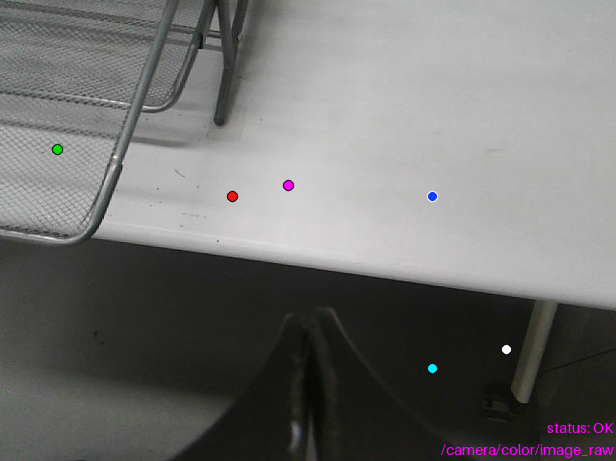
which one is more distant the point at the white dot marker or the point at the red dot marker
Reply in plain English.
the point at the white dot marker
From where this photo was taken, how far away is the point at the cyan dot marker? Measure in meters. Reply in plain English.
0.987 m from the camera.
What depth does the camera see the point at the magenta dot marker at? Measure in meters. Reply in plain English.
About 0.399 m.
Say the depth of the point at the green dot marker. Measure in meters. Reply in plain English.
0.409 m from the camera.
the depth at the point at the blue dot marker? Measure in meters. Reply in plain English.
Roughly 0.397 m from the viewpoint.
